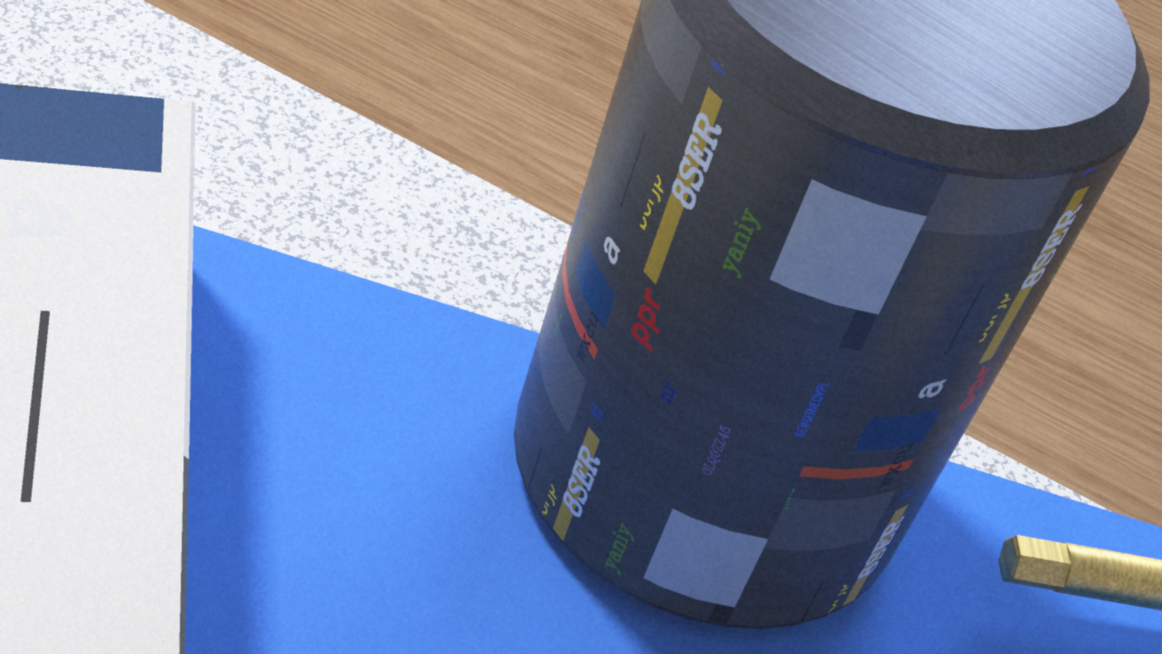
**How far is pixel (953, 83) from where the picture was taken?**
229mm

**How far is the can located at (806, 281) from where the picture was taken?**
238mm

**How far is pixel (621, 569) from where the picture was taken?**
288mm

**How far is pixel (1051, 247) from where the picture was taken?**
243mm

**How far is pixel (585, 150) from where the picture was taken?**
1565mm

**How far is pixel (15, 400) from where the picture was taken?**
247mm

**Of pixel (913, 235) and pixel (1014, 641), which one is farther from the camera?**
pixel (1014, 641)

